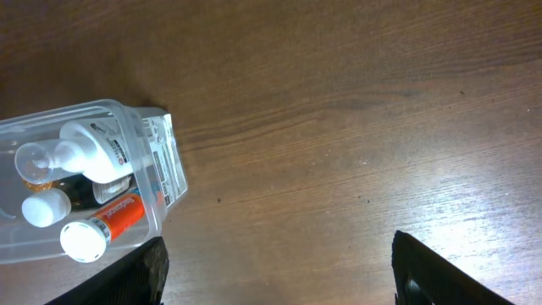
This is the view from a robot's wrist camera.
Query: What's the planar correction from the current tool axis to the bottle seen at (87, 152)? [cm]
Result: 14.9cm to the left, then 2.3cm down
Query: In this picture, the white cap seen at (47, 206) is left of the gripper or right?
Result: left
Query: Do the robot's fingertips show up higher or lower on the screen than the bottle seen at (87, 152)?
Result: lower
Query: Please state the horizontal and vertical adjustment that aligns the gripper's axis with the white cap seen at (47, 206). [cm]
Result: 18.9cm to the left, then 6.7cm down
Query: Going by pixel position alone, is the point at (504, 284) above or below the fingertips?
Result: below
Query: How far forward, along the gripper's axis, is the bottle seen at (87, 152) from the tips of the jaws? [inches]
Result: ~5.1in
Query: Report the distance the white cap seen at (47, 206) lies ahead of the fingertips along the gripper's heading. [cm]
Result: ~11.8cm
